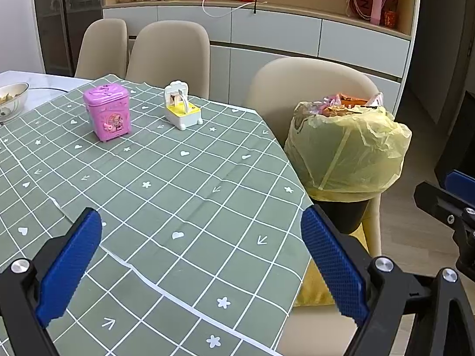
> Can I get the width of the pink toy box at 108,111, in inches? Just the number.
3.1
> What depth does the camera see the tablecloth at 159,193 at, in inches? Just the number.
15.4
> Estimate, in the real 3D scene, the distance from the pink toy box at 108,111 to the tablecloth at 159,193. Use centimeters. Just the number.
19.2
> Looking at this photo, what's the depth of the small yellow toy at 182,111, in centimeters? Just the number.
54.9
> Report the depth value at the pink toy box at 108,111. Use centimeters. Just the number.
47.6
